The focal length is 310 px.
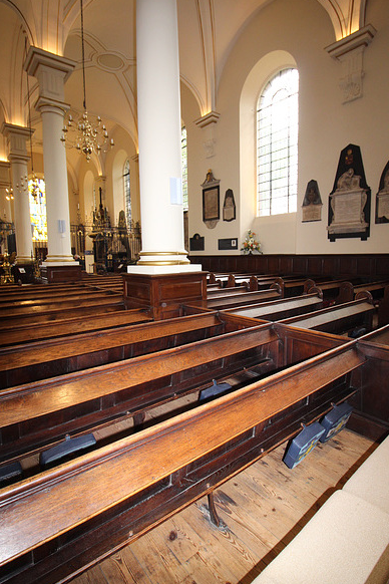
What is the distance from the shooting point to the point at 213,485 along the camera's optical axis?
4.60ft

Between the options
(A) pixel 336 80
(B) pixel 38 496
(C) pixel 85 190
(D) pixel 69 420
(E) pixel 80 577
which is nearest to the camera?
(B) pixel 38 496

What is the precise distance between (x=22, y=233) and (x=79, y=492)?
1084cm

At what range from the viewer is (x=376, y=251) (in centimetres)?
660

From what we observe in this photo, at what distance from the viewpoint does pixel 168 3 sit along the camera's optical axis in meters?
3.25

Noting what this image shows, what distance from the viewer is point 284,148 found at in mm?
8902

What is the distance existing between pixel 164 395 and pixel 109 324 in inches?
40.2

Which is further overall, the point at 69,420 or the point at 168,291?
the point at 168,291

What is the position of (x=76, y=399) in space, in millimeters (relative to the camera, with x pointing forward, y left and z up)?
(1496, 559, -511)

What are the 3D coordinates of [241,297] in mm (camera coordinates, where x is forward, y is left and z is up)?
(4134, -632, -68)

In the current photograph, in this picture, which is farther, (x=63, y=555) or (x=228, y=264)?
(x=228, y=264)

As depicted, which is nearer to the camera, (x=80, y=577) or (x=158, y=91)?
(x=80, y=577)

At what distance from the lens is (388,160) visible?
6.26 meters

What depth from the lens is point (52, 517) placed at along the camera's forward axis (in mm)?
864

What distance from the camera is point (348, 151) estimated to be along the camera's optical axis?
691cm

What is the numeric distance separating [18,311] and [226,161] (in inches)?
340

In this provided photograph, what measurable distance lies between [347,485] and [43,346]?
1978mm

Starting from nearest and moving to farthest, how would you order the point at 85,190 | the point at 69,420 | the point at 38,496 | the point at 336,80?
the point at 38,496, the point at 69,420, the point at 336,80, the point at 85,190

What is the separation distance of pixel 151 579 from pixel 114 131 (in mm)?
17551

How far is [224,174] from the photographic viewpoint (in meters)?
10.2

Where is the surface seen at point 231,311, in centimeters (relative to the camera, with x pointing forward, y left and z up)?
(308, -37, -19)

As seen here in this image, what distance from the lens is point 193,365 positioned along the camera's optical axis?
1.94 m

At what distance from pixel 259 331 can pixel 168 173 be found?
6.68ft
